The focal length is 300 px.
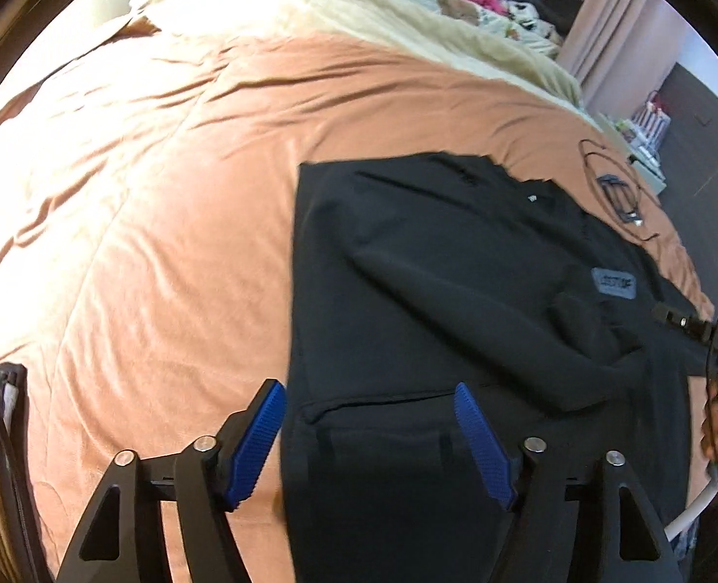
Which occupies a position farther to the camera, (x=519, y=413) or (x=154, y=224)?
(x=154, y=224)

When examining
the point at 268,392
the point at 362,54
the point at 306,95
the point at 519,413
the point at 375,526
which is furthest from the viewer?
the point at 362,54

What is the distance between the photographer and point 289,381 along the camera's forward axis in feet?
0.62

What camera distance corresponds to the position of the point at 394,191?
0.981 ft

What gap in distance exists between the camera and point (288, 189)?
283mm

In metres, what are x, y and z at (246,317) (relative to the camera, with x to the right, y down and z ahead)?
(-0.084, 0.019, 0.213)

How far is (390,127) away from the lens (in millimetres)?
359

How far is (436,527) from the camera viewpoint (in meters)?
0.15

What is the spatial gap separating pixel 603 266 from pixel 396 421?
1.156 ft

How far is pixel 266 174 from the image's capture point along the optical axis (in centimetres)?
28.9

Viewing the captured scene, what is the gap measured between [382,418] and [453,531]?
9.9 centimetres

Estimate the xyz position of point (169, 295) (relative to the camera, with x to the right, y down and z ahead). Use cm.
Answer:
(-15.3, 0.2, 20.9)

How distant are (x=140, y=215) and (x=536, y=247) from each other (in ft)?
1.40

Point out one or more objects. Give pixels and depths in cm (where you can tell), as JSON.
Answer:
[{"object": "orange-brown bedspread", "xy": [144, 209], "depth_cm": 24.4}, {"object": "cream blanket", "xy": [365, 9]}, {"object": "black sweatshirt", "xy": [438, 307], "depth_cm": 22.5}]

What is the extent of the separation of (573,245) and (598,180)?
0.30 m

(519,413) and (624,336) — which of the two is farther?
(624,336)

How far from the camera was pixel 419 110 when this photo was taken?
0.39 meters

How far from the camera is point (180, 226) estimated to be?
0.792 feet
